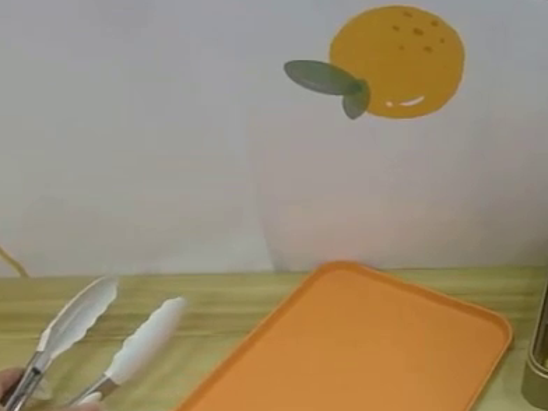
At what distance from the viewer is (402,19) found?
0.446m

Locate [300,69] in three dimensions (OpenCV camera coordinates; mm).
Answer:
(20, -106, 481)

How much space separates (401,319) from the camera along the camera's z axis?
603 millimetres

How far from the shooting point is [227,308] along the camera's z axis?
2.122 ft

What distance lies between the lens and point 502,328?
1.902 ft

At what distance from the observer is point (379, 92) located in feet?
1.603

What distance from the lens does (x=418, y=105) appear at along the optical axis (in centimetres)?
49.3

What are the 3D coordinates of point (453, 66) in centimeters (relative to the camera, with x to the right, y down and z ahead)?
(12.7, -11.2, 46.7)

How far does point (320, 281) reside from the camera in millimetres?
664

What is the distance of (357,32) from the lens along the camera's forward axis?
45.3 centimetres

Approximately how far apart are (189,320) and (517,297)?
12.47 inches

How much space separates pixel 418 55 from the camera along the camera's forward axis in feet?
1.510

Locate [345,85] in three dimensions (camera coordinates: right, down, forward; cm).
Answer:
(5.2, -9.7, 48.5)
